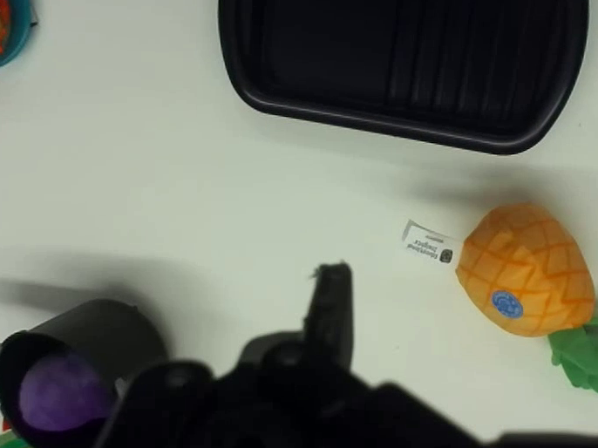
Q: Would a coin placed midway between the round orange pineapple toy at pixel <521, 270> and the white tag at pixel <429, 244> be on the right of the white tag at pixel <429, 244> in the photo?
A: yes
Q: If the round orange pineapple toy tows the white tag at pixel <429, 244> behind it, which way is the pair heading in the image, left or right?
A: right
